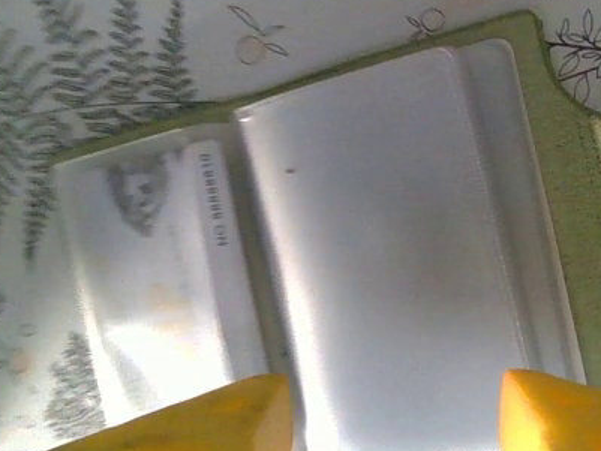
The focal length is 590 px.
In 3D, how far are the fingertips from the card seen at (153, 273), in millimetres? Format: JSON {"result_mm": 99}
